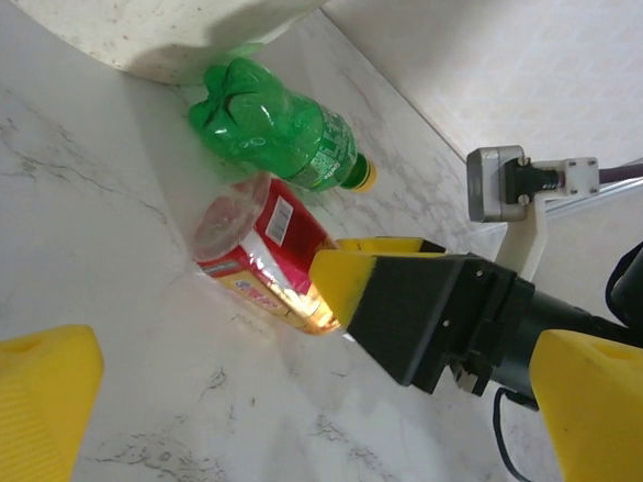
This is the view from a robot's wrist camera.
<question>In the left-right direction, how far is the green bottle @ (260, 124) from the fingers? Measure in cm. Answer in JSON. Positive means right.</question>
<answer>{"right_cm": -3.4}</answer>
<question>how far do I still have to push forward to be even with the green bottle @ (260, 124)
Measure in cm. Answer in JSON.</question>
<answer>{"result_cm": 17.9}</answer>
